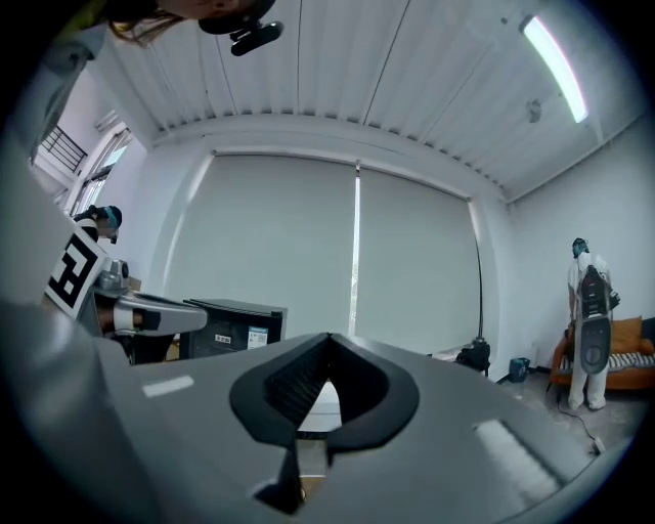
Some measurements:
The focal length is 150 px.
Is the spot at pixel (296, 248) less than 0.6 m away from where the picture was taken? (yes/no)
=> No
Work out how far the spot at pixel (471, 218) is from the spot at pixel (345, 326).
=> 2.18 m or so.
Tell me how far into the scene the spot at pixel (461, 187) sits, measured from the camera.
=> It's 1.57 m away.
How far into the scene is the spot at pixel (403, 256), counting from the camera?
=> Depth: 1.35 m.
the depth at the spot at pixel (382, 335)?
=> It's 1.16 m away.
